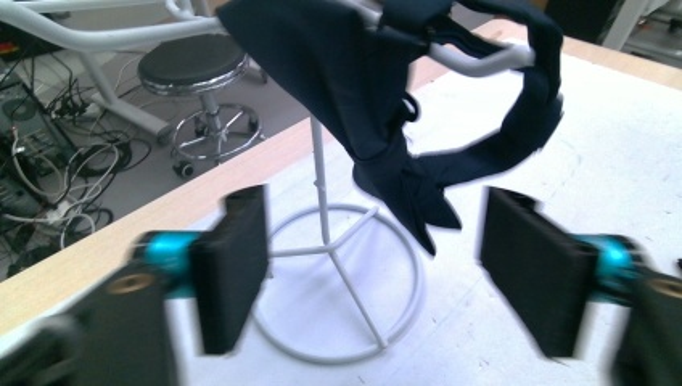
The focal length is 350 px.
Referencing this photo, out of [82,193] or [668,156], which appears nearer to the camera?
[668,156]

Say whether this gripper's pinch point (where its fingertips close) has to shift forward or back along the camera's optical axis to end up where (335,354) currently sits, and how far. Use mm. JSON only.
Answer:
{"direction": "forward", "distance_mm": 120}

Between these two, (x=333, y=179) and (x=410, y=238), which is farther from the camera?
(x=333, y=179)

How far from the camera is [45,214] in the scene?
1.124 metres

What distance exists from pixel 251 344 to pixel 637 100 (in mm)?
502

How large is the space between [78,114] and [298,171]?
5.382ft

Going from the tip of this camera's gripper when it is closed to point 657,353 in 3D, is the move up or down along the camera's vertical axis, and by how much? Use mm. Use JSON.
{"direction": "down", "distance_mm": 17}

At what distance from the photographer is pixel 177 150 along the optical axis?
4.018 feet

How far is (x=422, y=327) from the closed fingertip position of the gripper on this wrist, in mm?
164

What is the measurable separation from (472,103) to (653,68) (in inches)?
11.69

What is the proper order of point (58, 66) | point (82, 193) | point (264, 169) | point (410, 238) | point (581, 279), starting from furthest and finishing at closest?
point (58, 66)
point (82, 193)
point (264, 169)
point (410, 238)
point (581, 279)

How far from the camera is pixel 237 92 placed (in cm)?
165.8

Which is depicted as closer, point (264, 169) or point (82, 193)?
point (264, 169)

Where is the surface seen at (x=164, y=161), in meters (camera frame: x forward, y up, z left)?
(1.336, 0.119, 0.677)

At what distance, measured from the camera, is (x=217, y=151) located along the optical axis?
1266 mm

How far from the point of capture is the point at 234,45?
1.048m

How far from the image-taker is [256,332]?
0.247 m

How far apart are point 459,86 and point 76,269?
18.19 inches

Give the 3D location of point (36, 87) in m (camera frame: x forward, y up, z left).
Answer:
(1.737, 0.527, 1.530)

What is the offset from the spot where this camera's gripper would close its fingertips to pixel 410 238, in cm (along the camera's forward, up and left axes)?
(18.0, -3.1, -4.9)

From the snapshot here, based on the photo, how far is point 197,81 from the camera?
0.937 meters

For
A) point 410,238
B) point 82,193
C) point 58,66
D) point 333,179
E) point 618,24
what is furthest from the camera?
point 58,66

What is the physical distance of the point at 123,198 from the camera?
121.9cm

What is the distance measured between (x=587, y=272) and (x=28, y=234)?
1450mm

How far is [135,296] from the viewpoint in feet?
0.212

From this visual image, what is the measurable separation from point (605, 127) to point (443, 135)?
181mm

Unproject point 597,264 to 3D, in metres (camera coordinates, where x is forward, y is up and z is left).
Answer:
(0.068, -0.014, -0.050)
